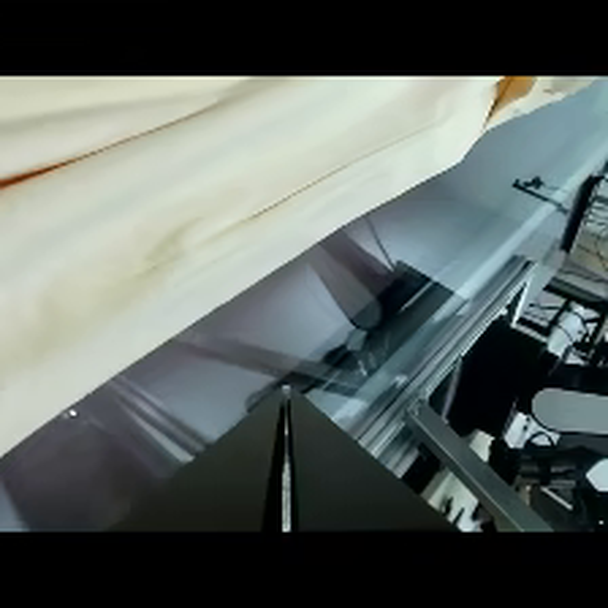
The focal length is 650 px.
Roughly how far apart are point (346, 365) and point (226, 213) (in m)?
0.29

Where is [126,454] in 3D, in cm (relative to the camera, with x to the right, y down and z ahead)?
(-8.8, 7.8, 36.4)

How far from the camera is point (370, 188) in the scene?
0.42 meters

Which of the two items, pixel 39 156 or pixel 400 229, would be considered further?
pixel 400 229

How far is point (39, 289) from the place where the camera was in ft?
0.79

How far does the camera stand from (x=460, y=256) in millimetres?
694

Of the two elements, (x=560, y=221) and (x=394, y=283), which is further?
(x=560, y=221)

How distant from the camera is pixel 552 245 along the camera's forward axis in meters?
1.04

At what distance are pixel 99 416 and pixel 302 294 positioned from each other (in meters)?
0.17

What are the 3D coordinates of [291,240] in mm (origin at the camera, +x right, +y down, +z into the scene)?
(5, -42, 371)

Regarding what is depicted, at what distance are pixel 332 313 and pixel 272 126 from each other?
0.22 meters

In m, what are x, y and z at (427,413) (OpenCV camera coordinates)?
(0.153, 0.105, 0.690)

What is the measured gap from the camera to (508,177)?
0.71 meters

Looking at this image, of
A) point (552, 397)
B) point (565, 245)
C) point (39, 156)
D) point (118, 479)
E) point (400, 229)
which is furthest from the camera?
point (565, 245)

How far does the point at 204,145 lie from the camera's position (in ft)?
0.91

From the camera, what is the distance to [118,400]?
0.34m

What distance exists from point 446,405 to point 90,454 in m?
0.57

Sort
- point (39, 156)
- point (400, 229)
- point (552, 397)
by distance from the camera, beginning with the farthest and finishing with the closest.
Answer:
1. point (552, 397)
2. point (400, 229)
3. point (39, 156)

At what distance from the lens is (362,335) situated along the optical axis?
0.57 meters

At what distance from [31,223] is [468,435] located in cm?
73.5

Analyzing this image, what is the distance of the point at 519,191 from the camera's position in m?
0.76

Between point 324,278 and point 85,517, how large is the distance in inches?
8.67

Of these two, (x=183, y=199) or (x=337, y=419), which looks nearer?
(x=183, y=199)
